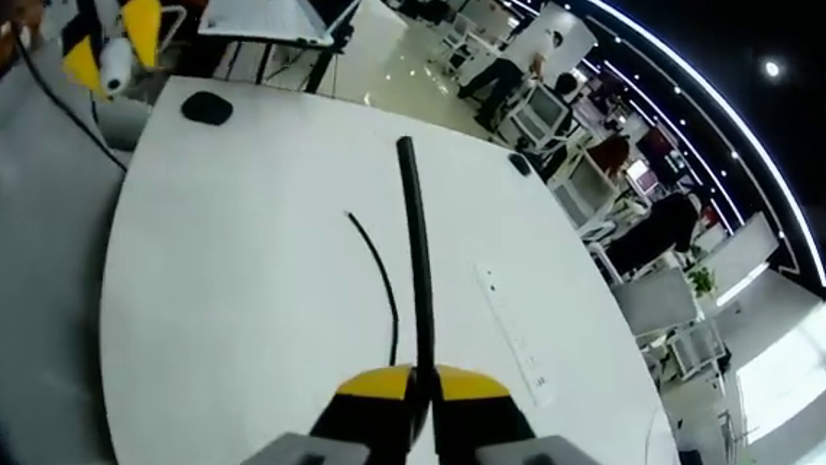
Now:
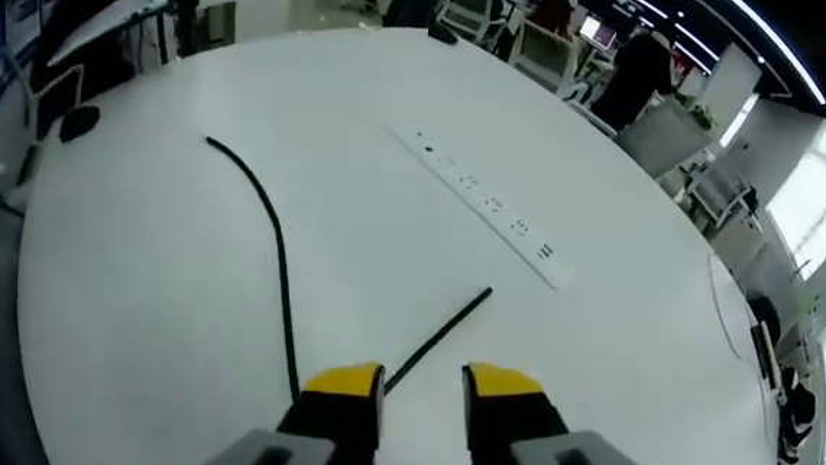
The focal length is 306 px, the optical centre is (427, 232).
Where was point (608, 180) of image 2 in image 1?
[599, 337]
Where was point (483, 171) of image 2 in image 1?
[521, 315]
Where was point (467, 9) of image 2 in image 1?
[539, 117]
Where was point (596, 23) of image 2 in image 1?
[644, 168]
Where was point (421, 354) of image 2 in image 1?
hidden
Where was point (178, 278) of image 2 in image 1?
[316, 332]
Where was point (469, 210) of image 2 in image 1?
[506, 343]
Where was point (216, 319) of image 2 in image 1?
[344, 372]
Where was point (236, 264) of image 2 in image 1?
[363, 337]
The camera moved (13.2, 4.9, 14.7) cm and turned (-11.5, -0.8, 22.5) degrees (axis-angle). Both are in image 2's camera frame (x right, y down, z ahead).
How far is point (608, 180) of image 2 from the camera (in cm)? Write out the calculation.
In image 1: (599, 337)
Lens distortion: too large to triangulate
Estimated depth ~ 52.3 cm
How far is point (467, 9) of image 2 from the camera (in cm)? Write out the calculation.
In image 1: (539, 117)
Lens distortion: too large to triangulate
Estimated depth ~ 208.3 cm
